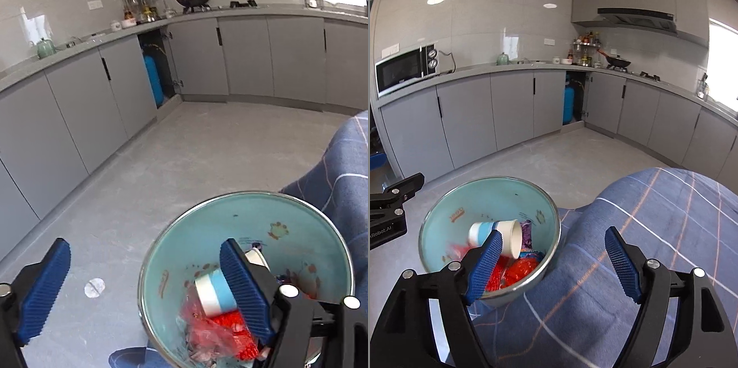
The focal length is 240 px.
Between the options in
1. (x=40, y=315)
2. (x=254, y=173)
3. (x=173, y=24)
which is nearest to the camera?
(x=40, y=315)

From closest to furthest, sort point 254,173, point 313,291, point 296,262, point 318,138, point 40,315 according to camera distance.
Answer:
point 40,315
point 313,291
point 296,262
point 254,173
point 318,138

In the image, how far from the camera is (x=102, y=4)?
5.582ft

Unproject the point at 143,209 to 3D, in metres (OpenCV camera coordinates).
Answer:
(-0.198, 0.126, 1.182)

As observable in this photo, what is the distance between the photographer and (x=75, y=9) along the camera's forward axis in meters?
1.476

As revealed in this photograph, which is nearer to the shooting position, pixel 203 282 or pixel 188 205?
pixel 203 282

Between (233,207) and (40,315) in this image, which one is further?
(233,207)

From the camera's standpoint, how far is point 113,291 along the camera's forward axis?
2.755 ft

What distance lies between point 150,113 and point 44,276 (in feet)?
5.850

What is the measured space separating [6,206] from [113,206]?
0.551 meters

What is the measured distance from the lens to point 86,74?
1.151m

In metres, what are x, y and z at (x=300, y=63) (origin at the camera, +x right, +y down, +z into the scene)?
(0.888, -0.862, 1.483)

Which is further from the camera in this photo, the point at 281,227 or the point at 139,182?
the point at 139,182

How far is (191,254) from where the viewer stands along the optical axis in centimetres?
32.2

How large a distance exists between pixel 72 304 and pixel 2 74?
1.430 meters

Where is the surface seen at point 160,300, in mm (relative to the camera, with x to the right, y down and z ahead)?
(-23, 132, 254)

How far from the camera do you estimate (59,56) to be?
3.119 feet

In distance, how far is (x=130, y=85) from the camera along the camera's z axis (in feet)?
4.875

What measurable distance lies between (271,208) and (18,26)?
72.31 inches

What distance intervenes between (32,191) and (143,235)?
578 mm

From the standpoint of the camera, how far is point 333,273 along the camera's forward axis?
220 mm

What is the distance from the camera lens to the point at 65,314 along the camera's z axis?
763 mm

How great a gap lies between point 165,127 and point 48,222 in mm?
1100
